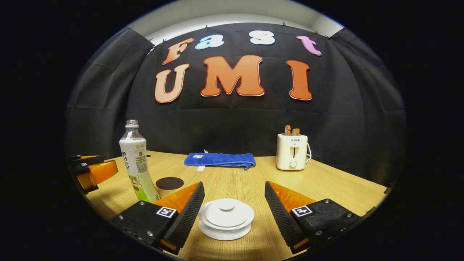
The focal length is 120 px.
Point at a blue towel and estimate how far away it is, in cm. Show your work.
Pixel: (221, 160)
Edges: (184, 160), (255, 161)
Span in pixels = sqrt((255 - 184)**2 + (161 - 160)**2) = 71 px
Physical span ~ 34.1 cm
Distance = focal length * physical span / span in pixels = 120 * 34.1 / 71 = 57.6 cm
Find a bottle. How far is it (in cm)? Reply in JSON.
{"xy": [132, 142], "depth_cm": 14.3}
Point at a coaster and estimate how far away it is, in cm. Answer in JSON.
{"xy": [168, 183], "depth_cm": 30.6}
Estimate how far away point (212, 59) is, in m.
0.584
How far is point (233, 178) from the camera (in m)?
0.392
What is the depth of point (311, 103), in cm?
58.7
